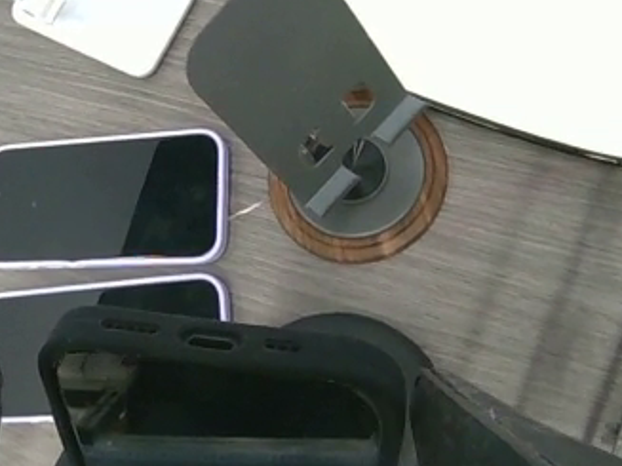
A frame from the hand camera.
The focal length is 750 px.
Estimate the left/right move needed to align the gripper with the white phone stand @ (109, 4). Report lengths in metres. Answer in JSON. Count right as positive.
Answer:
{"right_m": -0.063}
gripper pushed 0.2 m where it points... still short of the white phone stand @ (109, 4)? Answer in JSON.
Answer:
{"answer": true}
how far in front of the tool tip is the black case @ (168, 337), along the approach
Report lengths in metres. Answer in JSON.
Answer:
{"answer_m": 0.008}
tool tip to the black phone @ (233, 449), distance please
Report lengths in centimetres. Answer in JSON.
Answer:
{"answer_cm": 2.4}
